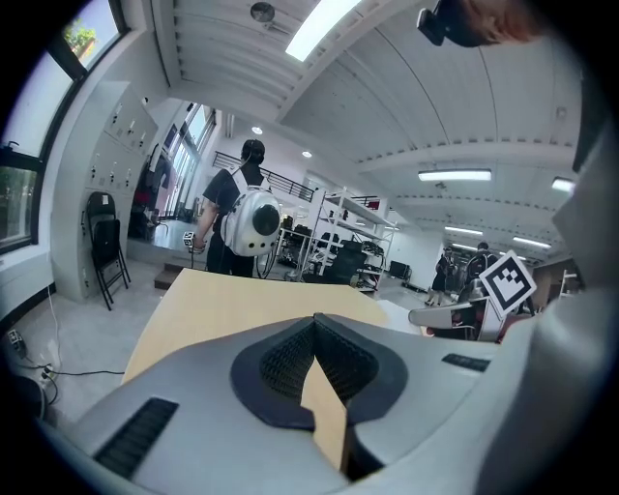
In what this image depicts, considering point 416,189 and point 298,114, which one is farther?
point 416,189

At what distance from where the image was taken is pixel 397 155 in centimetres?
205.3

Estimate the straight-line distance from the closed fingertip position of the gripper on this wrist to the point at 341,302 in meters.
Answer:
0.647

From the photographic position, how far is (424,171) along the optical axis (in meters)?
1.808

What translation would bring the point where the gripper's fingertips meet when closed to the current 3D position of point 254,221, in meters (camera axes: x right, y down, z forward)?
(-0.321, -0.189, 0.675)

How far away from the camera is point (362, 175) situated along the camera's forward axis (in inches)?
118.40

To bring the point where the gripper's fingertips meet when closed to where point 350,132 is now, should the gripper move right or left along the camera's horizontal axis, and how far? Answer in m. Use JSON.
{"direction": "right", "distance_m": 0.627}

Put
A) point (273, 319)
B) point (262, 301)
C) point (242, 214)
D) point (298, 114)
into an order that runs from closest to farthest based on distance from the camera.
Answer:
1. point (273, 319)
2. point (262, 301)
3. point (242, 214)
4. point (298, 114)

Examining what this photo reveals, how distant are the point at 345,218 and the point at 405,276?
4.147 m

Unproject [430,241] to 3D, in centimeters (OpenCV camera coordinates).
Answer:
(440.9, -17.7, 450.2)

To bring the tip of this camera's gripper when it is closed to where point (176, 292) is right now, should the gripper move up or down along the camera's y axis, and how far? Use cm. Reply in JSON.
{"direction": "down", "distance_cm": 8.6}

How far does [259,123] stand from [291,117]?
0.515 meters

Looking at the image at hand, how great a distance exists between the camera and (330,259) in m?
2.493

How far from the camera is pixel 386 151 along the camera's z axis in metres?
2.107

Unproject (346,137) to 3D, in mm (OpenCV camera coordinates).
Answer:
(605, -1825, 2099)

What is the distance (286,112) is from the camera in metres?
1.610

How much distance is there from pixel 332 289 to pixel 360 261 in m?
1.180

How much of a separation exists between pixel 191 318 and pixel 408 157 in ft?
9.674

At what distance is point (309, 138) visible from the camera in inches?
86.57

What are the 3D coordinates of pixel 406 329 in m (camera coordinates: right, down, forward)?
(0.152, 0.132, 0.189)

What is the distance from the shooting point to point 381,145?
200.3cm

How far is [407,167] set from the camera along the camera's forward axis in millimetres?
2299

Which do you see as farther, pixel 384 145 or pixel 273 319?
pixel 384 145

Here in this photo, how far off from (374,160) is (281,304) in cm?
300.6

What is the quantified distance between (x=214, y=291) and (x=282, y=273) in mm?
2023

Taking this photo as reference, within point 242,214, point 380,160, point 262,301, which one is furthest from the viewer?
point 380,160

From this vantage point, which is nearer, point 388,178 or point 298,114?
point 298,114
